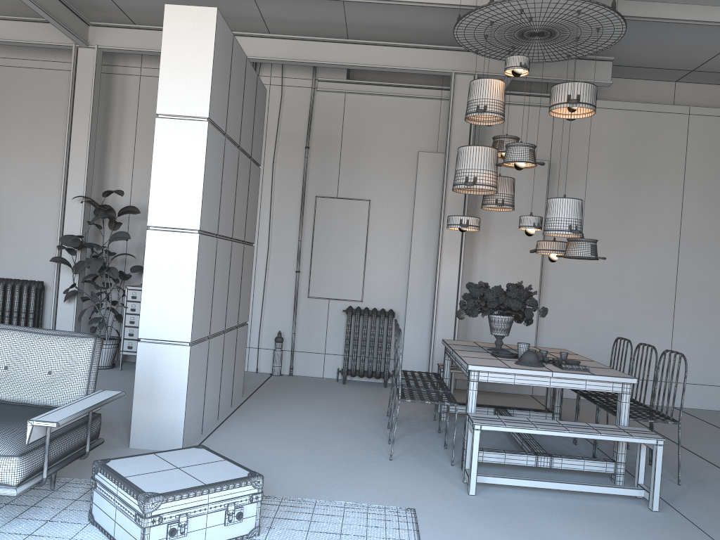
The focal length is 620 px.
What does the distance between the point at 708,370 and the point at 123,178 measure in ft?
26.2

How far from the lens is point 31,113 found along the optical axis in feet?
27.1

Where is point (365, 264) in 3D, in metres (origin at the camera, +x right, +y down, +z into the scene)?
(0.08, -0.08, 8.12)

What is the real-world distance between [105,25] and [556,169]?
5.90 metres

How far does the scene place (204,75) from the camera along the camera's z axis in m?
4.54

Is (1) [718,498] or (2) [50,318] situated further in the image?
(2) [50,318]

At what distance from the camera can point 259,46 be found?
7.53m

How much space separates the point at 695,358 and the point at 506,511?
536cm

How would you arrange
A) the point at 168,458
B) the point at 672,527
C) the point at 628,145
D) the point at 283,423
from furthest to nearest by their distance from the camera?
the point at 628,145 → the point at 283,423 → the point at 672,527 → the point at 168,458

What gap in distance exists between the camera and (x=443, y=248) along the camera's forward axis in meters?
7.47

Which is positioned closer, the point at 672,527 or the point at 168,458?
the point at 168,458

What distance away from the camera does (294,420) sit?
5.75 meters

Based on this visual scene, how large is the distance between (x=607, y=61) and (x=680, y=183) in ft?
6.24

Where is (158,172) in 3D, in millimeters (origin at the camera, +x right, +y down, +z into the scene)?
(-1467, -709, 4541)

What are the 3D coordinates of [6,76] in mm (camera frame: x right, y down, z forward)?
(-4681, -2566, 8261)

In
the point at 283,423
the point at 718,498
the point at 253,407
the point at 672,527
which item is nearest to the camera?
the point at 672,527

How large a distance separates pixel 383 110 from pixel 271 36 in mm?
1677

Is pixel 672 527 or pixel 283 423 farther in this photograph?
pixel 283 423

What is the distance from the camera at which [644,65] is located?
798cm

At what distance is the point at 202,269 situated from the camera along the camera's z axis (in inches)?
185

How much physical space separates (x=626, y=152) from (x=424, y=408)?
4.29m

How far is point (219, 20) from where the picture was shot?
460cm

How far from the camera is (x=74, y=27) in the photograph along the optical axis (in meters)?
7.25
